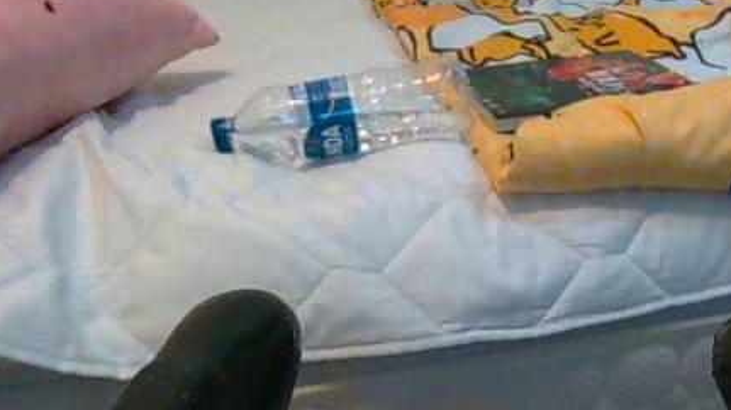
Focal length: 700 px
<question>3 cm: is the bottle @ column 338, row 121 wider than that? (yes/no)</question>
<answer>Yes.</answer>
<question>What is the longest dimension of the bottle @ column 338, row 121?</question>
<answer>Around 19.7 cm long.</answer>
